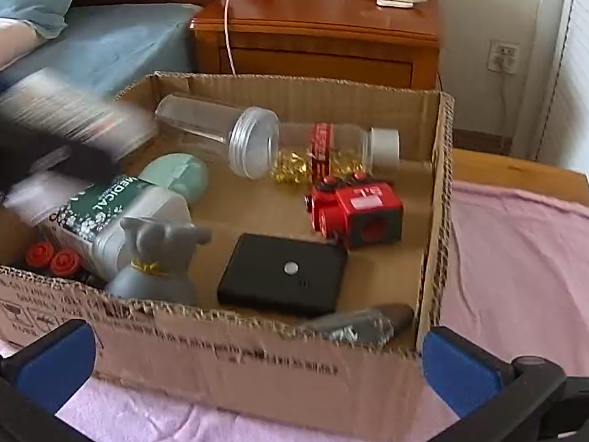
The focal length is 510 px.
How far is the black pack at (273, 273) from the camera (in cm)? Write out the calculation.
Real size ~ 6.9 cm
Edges: (225, 267), (341, 283)
Size in pixels = sqrt((341 - 225)**2 + (283 - 267)**2) = 117 px
Depth = focal length * real size / size in pixels = 510 * 6.9 / 117 = 30.1 cm
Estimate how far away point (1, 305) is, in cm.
25.5
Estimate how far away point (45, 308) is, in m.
0.238
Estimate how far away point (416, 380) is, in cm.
18.7
